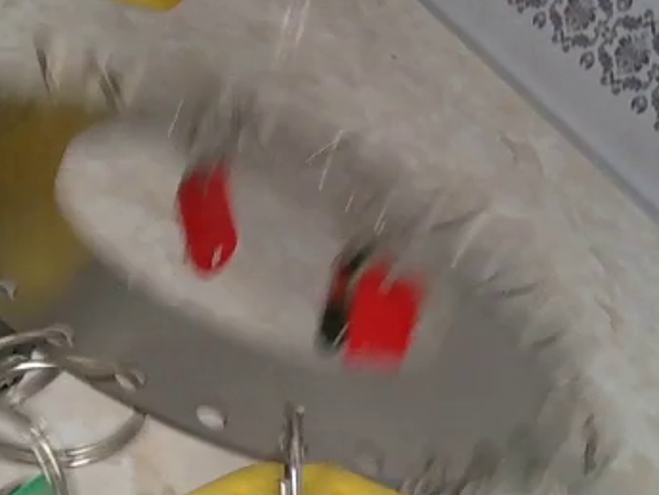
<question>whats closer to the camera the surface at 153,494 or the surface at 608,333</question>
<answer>The surface at 153,494.</answer>
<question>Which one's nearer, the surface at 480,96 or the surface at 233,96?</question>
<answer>The surface at 233,96.</answer>
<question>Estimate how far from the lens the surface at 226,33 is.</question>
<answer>About 23.2 in.</answer>
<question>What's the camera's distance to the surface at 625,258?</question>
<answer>About 21.3 in.</answer>
